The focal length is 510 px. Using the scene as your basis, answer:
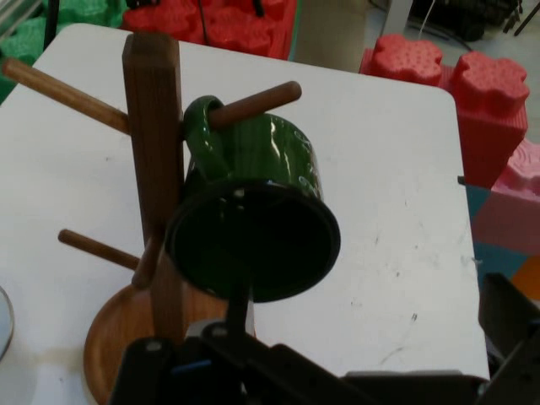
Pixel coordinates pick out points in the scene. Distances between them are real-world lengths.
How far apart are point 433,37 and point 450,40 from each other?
66 millimetres

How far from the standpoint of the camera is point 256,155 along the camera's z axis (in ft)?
0.850

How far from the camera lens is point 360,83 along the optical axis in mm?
768

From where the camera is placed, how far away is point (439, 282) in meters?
0.543

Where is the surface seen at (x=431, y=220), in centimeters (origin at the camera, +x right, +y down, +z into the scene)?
(18.9, 2.1, 60.0)

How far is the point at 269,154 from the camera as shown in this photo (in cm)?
26.2

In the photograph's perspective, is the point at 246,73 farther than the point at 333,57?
No

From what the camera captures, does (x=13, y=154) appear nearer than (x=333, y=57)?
Yes

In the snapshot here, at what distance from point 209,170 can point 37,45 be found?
721 mm

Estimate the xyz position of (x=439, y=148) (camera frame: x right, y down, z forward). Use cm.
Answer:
(22.6, -7.2, 68.6)

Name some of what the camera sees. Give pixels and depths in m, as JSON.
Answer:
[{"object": "mug", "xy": [252, 229], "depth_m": 0.316}]

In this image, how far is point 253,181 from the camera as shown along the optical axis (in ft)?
0.791

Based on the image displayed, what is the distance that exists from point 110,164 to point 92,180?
33 mm

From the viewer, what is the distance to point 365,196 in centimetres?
61.6

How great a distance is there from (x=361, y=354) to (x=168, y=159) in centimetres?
30.8

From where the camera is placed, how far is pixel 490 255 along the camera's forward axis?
3.767 feet

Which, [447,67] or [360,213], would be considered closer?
[360,213]

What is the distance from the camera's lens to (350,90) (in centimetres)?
75.3
